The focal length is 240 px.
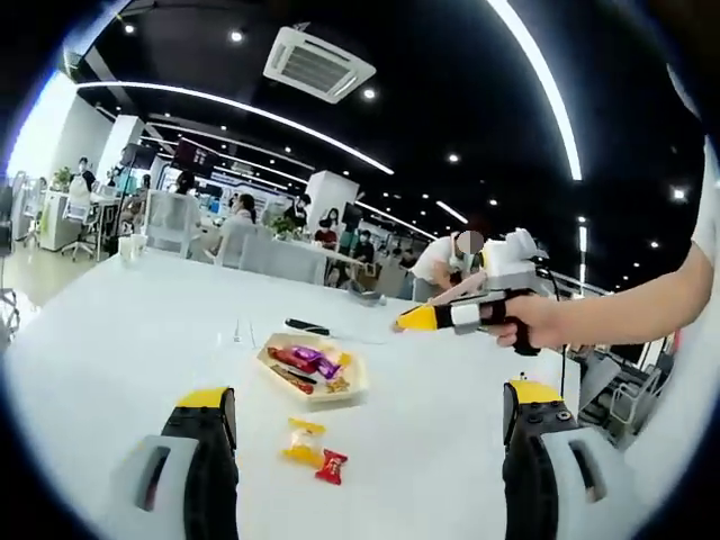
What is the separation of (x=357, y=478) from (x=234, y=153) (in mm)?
6851

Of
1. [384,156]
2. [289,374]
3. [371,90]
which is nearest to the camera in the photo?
[289,374]

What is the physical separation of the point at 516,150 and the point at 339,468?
3.713 metres

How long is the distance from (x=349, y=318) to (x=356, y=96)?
308.4 cm

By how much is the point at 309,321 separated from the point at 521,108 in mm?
2925

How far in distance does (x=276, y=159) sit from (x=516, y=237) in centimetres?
657.9

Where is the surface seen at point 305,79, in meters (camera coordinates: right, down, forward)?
(-0.599, -1.972, 1.710)

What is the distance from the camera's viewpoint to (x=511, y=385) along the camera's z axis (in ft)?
0.306

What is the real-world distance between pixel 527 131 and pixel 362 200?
14.011 ft

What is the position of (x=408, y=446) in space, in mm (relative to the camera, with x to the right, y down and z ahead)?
(66, 255, 291)

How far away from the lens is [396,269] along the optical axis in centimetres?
517.0

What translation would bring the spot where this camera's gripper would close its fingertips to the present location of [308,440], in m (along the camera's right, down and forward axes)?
(-0.067, 0.148, 0.111)

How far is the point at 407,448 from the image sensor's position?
0.285 metres

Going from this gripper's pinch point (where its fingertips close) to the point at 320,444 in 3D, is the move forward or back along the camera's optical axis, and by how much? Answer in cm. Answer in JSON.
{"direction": "forward", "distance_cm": 11.7}

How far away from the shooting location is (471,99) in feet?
6.407

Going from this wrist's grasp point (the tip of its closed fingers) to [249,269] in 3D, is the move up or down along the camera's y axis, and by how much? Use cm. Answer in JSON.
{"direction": "up", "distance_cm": 8.6}

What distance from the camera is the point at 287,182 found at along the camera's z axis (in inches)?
224.36

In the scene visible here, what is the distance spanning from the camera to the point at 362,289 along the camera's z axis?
1.094m

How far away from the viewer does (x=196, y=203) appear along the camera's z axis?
1.603m

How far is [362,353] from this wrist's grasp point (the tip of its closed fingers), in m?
0.478

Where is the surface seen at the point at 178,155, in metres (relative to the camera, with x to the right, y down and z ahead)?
(-1.967, -1.275, 1.673)

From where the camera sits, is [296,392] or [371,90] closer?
[296,392]

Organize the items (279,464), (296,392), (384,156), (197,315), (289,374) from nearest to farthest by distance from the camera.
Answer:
(279,464)
(296,392)
(289,374)
(197,315)
(384,156)

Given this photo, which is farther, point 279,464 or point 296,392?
point 296,392

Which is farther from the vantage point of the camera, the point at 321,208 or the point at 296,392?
the point at 321,208

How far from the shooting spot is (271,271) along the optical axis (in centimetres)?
108.6

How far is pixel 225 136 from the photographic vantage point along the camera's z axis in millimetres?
4083
